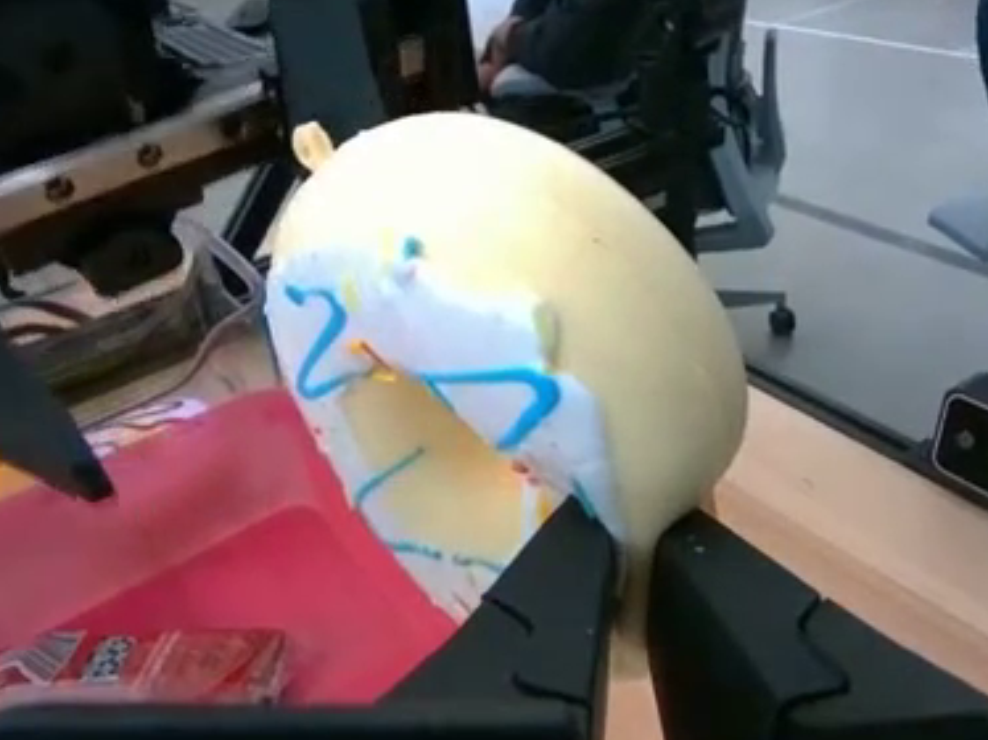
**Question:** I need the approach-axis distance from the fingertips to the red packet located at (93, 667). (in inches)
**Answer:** Around 7.0 in

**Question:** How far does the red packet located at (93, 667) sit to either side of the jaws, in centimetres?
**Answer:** 18.9 cm to the left

